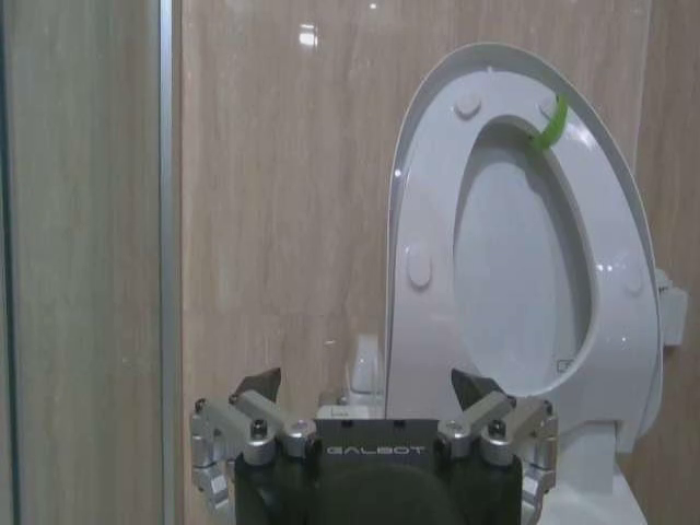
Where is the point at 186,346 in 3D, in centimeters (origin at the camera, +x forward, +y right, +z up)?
(77.5, -36.5, -12.9)

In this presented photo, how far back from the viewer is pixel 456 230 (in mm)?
544

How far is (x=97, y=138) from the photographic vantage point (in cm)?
68.0

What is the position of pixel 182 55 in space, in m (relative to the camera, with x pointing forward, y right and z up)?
(0.768, -0.372, 0.347)

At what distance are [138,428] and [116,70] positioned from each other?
54.1 centimetres

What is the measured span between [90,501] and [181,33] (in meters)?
0.740

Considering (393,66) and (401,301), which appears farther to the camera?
(393,66)

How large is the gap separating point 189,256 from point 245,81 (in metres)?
0.312

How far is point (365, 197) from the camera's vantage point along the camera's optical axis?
2.620 feet

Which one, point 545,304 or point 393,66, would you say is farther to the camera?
point 393,66

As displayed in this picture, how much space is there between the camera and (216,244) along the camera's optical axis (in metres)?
0.777

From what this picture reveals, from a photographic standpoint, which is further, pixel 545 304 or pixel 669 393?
pixel 669 393

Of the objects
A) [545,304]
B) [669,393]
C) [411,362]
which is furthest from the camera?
[669,393]

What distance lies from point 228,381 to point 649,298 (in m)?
0.773

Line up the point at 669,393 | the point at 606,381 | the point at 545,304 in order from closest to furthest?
the point at 606,381 < the point at 545,304 < the point at 669,393

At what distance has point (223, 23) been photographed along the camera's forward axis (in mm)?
769

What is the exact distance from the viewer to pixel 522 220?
1.846 feet

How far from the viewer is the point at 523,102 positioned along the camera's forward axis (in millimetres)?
536

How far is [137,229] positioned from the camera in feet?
2.325

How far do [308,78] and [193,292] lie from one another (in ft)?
1.429

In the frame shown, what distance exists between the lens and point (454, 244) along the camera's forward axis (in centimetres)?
54.5

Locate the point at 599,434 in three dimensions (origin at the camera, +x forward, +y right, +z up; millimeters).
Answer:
(524, 368, -187)

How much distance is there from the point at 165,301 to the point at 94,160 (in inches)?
9.60
